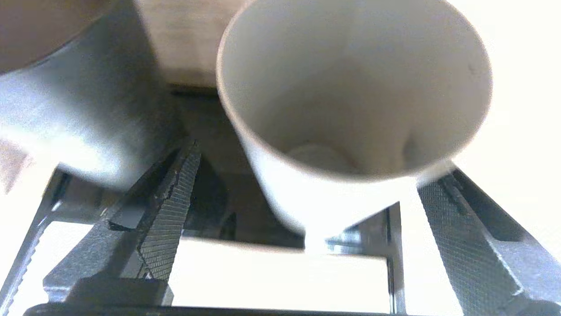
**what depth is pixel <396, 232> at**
I'd estimate 0.197 m.

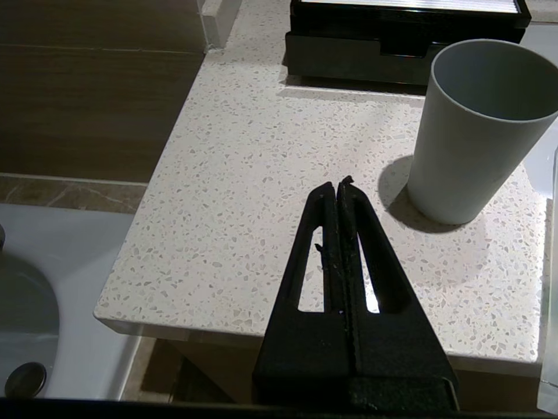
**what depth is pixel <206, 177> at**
I'd estimate 0.327 m.

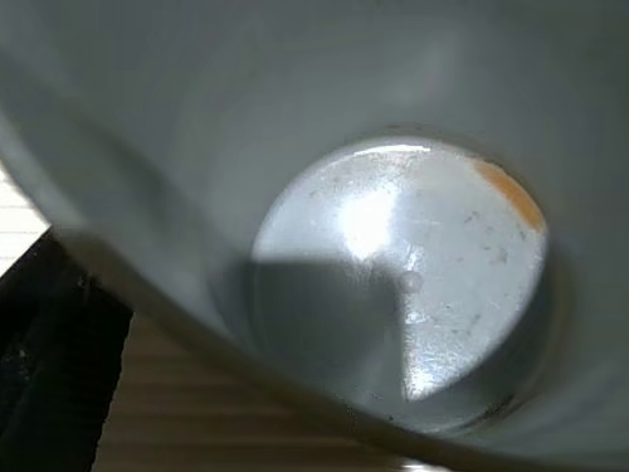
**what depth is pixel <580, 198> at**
I'd estimate 0.160 m.

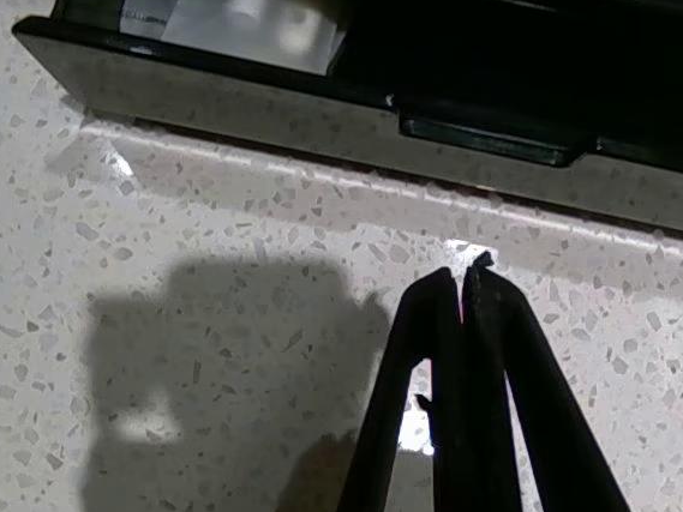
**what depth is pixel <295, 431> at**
I'd estimate 0.215 m.

